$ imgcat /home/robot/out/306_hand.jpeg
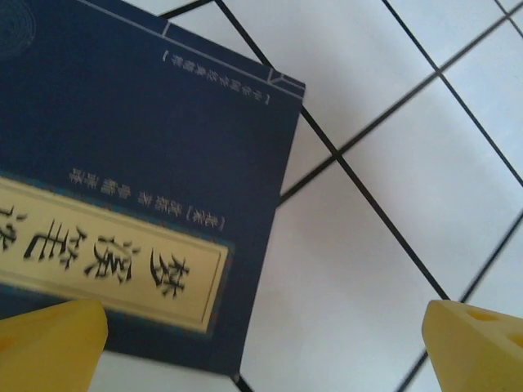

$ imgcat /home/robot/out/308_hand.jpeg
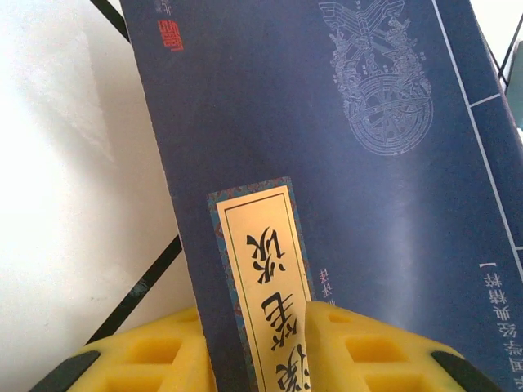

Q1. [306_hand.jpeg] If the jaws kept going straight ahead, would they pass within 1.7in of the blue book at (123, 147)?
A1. nope

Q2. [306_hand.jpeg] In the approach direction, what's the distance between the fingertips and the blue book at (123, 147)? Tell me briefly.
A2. Around 1.9in to go.

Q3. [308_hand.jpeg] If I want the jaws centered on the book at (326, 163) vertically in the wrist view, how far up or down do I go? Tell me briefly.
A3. Moving 1.4in up aligns it.

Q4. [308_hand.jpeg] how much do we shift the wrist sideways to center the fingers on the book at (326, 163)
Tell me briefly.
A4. Roughly 0.8in to the right for the book at (326, 163).

